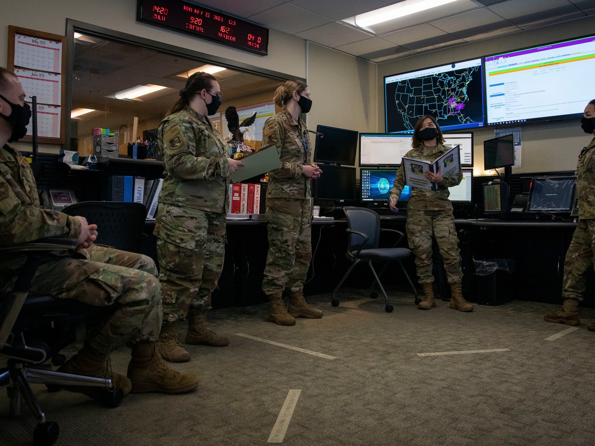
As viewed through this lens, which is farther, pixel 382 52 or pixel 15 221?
pixel 382 52

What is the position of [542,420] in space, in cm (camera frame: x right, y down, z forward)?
(83, 67, 162)

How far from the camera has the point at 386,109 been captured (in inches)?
217

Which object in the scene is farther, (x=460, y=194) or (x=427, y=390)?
(x=460, y=194)

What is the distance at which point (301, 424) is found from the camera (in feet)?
5.28

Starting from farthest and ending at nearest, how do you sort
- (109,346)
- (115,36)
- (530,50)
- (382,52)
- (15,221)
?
(382,52) → (530,50) → (115,36) → (109,346) → (15,221)

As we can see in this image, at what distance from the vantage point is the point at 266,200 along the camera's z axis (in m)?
3.36

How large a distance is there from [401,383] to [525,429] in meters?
0.56

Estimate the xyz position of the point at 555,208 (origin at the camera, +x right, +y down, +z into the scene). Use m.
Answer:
(2.19, -0.12, 4.05)

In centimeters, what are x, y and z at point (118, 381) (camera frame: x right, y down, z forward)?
(-68, 60, 186)

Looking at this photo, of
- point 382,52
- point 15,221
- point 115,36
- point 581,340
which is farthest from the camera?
point 382,52

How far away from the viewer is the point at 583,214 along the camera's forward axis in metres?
3.13

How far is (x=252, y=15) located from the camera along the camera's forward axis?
4.36 m

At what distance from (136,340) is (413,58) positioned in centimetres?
469

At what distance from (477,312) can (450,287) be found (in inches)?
18.9

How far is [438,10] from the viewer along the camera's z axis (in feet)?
14.1

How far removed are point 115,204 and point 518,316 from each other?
2.89 m

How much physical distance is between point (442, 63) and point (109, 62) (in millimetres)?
3413

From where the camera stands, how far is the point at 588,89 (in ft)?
13.8

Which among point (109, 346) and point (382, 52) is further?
point (382, 52)

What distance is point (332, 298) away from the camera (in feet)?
13.2

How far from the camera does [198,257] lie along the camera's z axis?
2417mm

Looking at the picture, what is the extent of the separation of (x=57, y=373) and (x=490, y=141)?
4.06 metres
